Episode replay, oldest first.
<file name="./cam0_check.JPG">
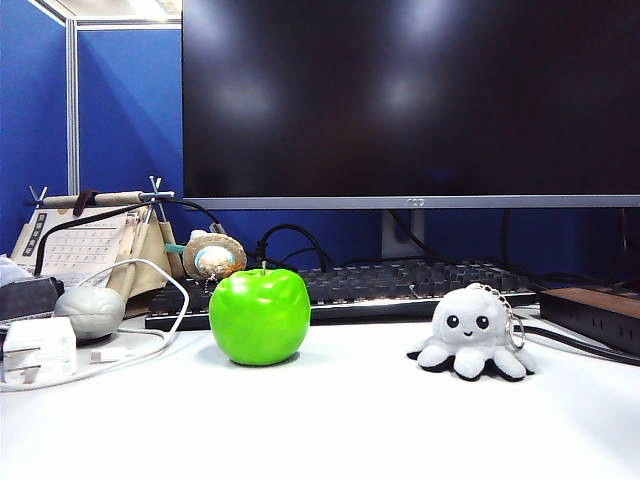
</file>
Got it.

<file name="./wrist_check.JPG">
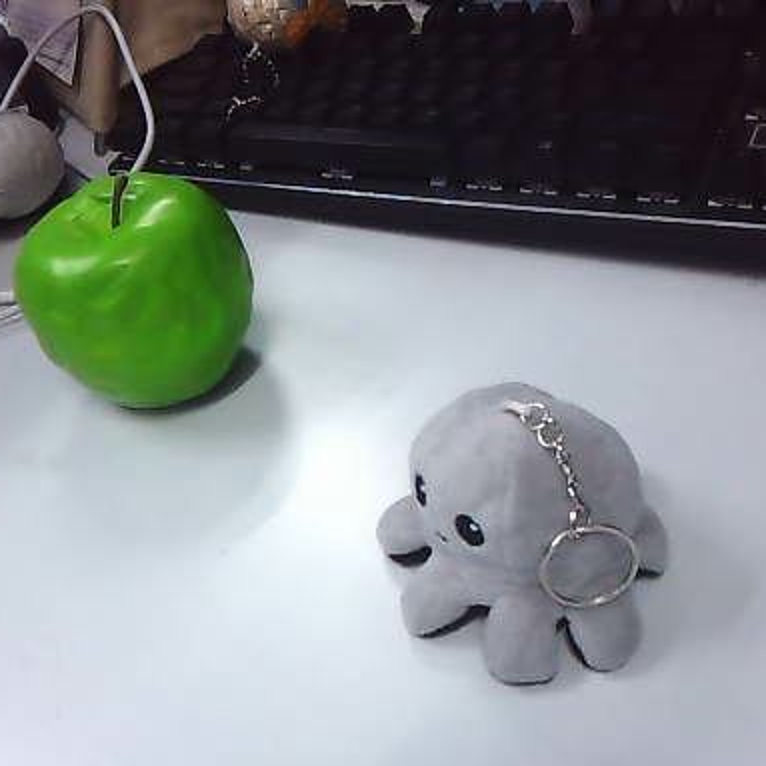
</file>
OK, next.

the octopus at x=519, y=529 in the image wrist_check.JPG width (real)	6.4 cm.
